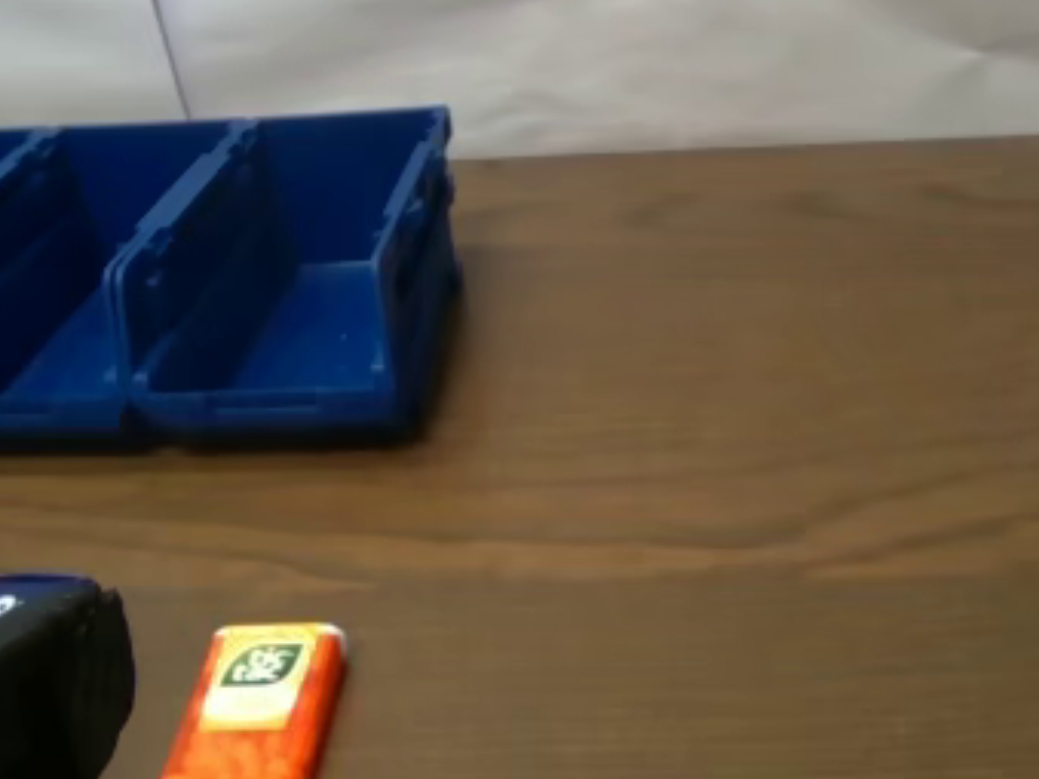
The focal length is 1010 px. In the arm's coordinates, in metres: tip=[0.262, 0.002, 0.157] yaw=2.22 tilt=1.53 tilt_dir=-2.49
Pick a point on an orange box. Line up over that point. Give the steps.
Orange box: pixel (237, 774)
Where the gripper would land: below the picture
Gap right in the picture ≈ -0.105 m
Gap up in the picture ≈ 0.081 m
Picture right, in the arm's axes = (cos(yaw), sin(yaw)) = (cos(2.22), sin(2.22)) = (-0.605, 0.797)
Picture up, in the arm's axes = (-sin(yaw), cos(yaw)) = (-0.797, -0.605)
Move = gap right × picture right + gap up × picture up = -0.105 × (-0.605, 0.797) + 0.081 × (-0.797, -0.605) = (-0.001, -0.133) m
Target = tip + move = (0.262, 0.002) + (-0.001, -0.133) = (0.261, -0.131) m
Length of the move = √((-0.001)² + (-0.133)²) = 0.133 m
Lined up already (within 0.02 m)? 0.133 ≥ 0.02, so no
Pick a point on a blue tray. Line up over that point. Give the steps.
Blue tray: pixel (170, 277)
Where the gripper would land: below the picture
Gap right in the picture ≈ -0.178 m
Gap up in the picture ≈ 0.254 m
Picture right, in the arm's axes = (cos(yaw), sin(yaw)) = (cos(2.22), sin(2.22)) = (-0.605, 0.797)
Picture up, in the arm's axes = (-sin(yaw), cos(yaw)) = (-0.797, -0.605)
Move = gap right × picture right + gap up × picture up = -0.178 × (-0.605, 0.797) + 0.254 × (-0.797, -0.605) = (-0.095, -0.296) m
Target = tip + move = (0.262, 0.002) + (-0.095, -0.296) = (0.167, -0.294) m
Length of the move = √((-0.095)² + (-0.296)²) = 0.311 m
Lined up already (within 0.02 m)? 0.311 ≥ 0.02, so no
